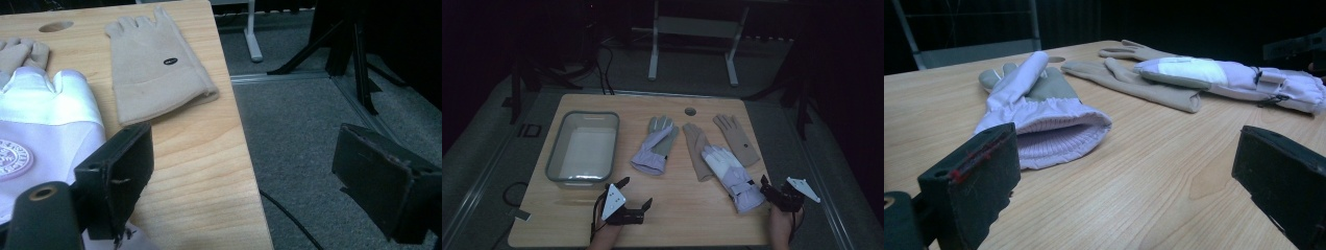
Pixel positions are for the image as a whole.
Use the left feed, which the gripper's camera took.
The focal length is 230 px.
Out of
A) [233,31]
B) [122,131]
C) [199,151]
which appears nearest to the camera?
[122,131]

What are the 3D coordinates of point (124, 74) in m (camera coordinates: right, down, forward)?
(-0.094, -0.049, 0.220)

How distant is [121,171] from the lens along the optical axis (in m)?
0.07

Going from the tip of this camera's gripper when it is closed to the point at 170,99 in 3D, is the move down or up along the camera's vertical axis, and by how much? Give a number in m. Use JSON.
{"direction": "up", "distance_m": 0.027}

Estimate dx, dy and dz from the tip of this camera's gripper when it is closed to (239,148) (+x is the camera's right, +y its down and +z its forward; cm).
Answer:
(0.5, 1.0, 4.8)

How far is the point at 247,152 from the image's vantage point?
0.518ft

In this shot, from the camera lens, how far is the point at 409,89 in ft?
3.95

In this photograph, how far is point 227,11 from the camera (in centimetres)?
204.7

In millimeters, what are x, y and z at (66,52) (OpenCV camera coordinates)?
(-196, -92, 285)

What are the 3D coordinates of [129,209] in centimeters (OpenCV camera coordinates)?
(-3.0, 2.8, 7.5)

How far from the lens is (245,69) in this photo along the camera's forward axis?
1433 millimetres

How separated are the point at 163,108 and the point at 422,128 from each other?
127.2cm

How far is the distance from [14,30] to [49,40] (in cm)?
8.9

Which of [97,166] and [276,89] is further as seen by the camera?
[276,89]

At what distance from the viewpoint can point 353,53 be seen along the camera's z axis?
1.12m

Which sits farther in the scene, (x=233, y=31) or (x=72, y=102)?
(x=233, y=31)

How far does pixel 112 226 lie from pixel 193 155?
0.302 ft

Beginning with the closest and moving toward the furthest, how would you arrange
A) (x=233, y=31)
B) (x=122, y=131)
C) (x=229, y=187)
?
(x=122, y=131), (x=229, y=187), (x=233, y=31)

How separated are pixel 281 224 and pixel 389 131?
2.255 ft

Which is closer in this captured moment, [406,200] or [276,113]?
[406,200]

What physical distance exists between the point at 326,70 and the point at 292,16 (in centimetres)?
101.2

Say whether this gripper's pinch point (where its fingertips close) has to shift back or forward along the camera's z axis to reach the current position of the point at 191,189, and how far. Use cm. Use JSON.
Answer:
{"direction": "forward", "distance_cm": 2.6}

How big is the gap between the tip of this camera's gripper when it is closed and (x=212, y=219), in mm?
49

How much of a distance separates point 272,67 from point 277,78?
136mm

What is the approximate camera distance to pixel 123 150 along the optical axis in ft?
0.23

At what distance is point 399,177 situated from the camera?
63 mm

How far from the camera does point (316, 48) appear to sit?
1236 mm
